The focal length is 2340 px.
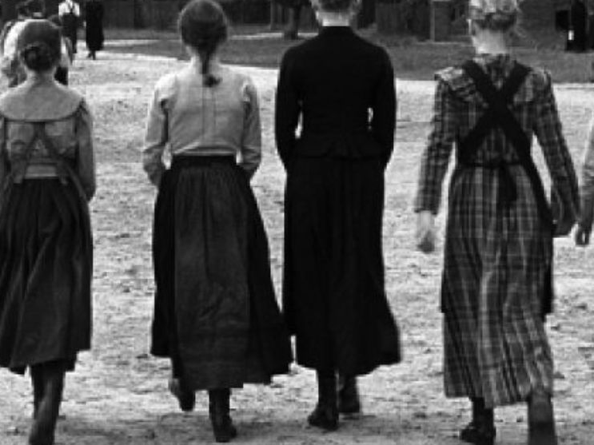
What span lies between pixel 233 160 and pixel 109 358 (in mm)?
2490

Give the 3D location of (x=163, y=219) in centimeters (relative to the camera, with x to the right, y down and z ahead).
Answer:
(-57, -1, 1005)

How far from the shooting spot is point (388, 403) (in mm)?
10826

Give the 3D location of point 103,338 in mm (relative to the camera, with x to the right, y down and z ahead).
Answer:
(-1054, 632, 12763)

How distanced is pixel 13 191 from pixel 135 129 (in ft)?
65.7

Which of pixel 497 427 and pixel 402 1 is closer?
pixel 497 427

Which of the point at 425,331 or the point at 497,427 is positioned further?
the point at 425,331

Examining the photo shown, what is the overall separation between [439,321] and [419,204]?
3779 mm

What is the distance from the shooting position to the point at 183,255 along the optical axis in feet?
32.5

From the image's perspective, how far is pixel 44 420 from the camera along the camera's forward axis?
31.9ft

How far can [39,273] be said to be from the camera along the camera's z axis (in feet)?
32.6

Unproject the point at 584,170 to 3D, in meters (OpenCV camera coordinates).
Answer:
(1.26, -0.23, 10.21)

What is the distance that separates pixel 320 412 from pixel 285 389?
4.43ft

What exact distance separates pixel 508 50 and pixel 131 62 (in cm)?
4487

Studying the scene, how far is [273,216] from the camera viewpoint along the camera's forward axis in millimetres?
18528

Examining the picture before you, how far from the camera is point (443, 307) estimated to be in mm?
9648

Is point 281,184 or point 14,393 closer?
point 14,393

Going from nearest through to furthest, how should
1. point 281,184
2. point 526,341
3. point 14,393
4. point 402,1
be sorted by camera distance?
point 526,341 < point 14,393 < point 281,184 < point 402,1

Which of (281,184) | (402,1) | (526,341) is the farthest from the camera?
(402,1)

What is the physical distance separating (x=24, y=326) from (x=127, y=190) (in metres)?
11.6

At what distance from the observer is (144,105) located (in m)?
35.8

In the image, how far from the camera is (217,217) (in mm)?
9895

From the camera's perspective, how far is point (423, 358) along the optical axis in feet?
39.7
